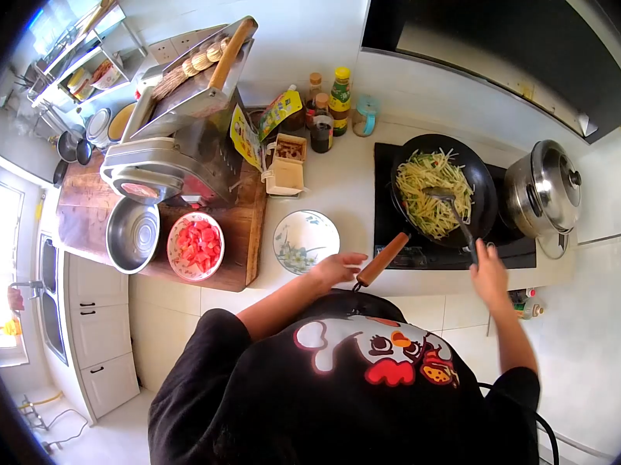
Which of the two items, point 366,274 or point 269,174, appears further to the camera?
point 269,174

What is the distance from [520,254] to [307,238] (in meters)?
0.860

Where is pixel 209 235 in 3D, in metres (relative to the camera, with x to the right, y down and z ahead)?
(-0.274, 0.009, 0.603)

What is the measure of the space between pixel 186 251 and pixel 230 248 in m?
0.130

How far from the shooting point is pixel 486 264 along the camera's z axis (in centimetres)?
37.5

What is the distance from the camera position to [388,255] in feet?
1.587

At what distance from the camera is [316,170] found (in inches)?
27.95

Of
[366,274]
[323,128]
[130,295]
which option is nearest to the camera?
[366,274]

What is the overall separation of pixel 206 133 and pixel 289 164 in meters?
0.265

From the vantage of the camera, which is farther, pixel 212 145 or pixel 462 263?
pixel 462 263

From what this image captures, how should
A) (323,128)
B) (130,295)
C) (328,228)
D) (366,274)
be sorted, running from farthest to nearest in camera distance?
(130,295) > (328,228) > (323,128) > (366,274)

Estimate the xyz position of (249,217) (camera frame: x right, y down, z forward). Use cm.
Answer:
(-17.4, -4.1, 66.3)

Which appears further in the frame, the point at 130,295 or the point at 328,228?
the point at 130,295

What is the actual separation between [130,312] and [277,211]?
56.82 inches

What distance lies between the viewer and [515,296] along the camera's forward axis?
1154mm

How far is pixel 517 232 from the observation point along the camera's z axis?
2.158ft

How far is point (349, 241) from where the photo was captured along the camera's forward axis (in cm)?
65.6

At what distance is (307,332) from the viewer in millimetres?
236

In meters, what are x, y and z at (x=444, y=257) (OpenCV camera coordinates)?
(0.414, 0.080, 0.658)

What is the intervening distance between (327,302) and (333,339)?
8.44 inches

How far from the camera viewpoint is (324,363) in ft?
0.672

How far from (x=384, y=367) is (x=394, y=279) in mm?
1257

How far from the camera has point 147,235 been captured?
651 millimetres
